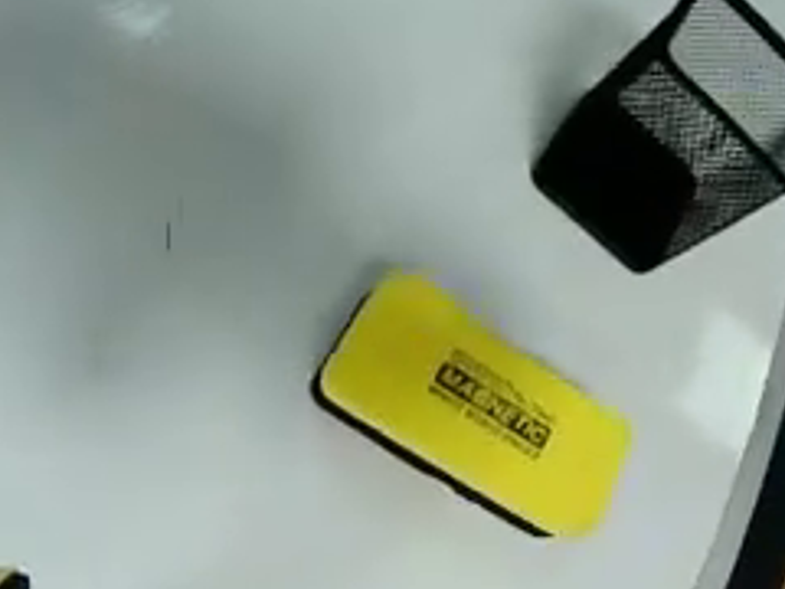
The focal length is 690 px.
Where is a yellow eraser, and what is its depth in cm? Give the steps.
Position in the image: (420, 374)
Edges: (438, 473), (518, 354)
Size in pixels = √((518 − 438)² + (473 − 354)²) = 143 px
True size ≈ 5.0 cm
Distance from the camera = focal length × true size / size in pixels = 690 × 5.0 / 143 = 24.1 cm
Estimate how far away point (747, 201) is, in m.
0.232
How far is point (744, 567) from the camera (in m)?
0.279
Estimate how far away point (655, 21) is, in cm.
36.8
